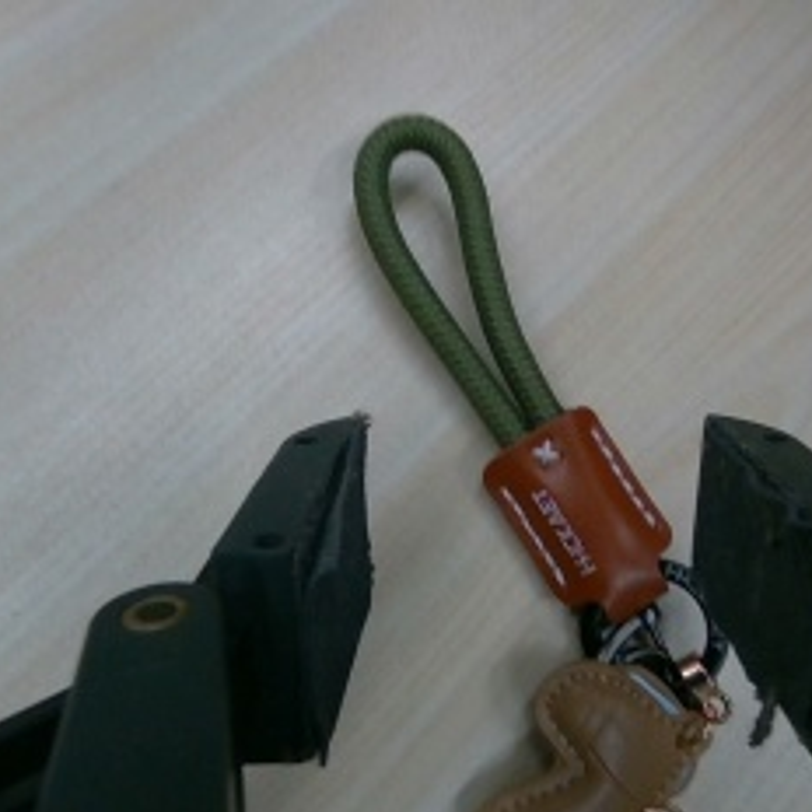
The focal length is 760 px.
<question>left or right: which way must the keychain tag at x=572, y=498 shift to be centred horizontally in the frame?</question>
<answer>Left</answer>
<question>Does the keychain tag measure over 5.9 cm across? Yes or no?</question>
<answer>No</answer>
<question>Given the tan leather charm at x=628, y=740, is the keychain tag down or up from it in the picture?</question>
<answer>Up</answer>
